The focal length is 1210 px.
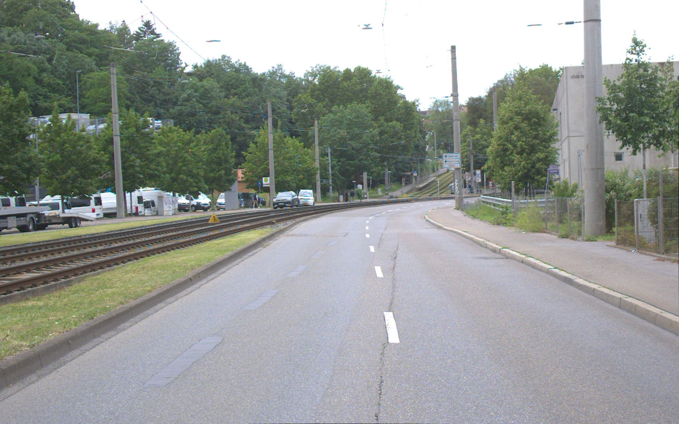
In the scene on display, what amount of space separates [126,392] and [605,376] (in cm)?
389

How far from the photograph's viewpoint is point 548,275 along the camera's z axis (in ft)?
69.0

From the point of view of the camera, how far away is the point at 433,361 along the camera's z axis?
1075cm

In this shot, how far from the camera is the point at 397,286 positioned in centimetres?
1877

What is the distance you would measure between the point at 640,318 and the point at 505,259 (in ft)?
37.6

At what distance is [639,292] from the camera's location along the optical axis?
16488 millimetres

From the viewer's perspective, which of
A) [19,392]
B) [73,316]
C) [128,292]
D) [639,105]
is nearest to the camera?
[19,392]

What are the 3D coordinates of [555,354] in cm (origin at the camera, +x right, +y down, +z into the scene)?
(204, 137, 1130)

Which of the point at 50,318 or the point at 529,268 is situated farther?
the point at 529,268

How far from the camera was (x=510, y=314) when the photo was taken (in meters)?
14.6

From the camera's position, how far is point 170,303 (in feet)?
52.7

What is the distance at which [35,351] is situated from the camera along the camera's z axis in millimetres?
10704

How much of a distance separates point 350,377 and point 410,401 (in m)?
1.10

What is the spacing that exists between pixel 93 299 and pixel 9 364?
6.62 meters

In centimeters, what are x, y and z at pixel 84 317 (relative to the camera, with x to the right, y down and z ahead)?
(-274, 119, 1316)

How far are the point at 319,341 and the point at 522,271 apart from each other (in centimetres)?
1049

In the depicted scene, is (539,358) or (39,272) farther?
(39,272)

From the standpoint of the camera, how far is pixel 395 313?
14.8 metres

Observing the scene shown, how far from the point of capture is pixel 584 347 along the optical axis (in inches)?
470

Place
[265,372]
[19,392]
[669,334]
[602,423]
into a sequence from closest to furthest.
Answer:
[602,423]
[19,392]
[265,372]
[669,334]

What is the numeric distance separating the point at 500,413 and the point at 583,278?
11253 mm

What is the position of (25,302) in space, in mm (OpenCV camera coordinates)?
(-4247, 1291, 16529)

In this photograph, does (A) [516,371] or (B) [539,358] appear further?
(B) [539,358]
